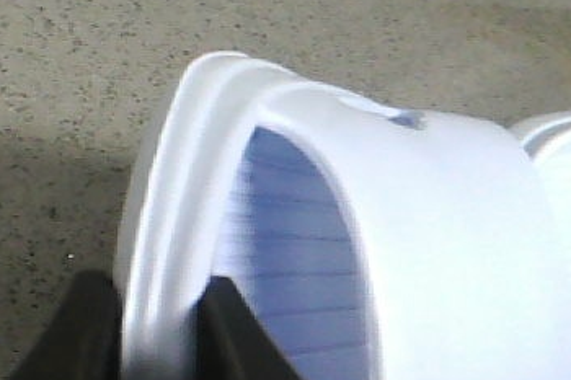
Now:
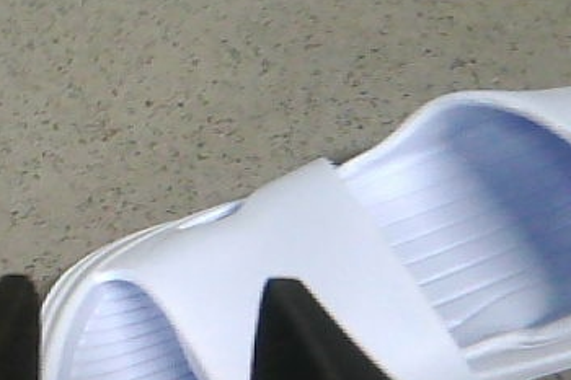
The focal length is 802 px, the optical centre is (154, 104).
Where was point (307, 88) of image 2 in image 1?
[111, 78]
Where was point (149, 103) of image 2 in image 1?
out of view
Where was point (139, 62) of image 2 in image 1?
out of view
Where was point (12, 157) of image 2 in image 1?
out of view
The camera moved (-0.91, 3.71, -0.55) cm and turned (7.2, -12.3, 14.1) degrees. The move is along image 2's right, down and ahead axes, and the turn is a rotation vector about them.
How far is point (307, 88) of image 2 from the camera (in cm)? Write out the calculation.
Same point in image 1: (111, 78)
Lens distortion: small
Corrected for the turn = (111, 78) rotated by (-7.2, 12.3, -14.1) degrees = (290, 169)
Disparity in y = 169 - 88 = 81 px
Pixels from centre = 169 - 104 = 65 px
Depth = (focal length * move down - pixels from centre * move ahead) / disparity = (802 * 3.71 - 65 * (-0.55)) / 81 = (2975.42 - (-35.75)) / 81 = 3011.17 / 81 = 37.2 cm
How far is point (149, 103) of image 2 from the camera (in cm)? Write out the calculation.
Same point in image 1: out of view, so can't triangulate
Depth: about 34.6 cm
